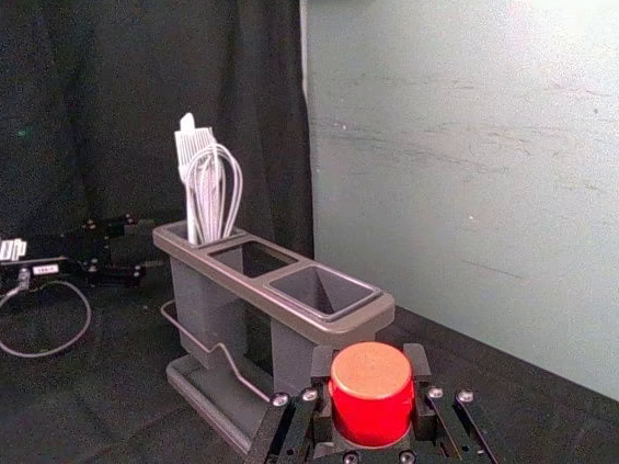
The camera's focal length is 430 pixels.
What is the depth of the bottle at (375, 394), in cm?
13.0
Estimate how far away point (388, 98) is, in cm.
87.1
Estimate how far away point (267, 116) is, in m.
0.985
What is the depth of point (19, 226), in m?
0.791
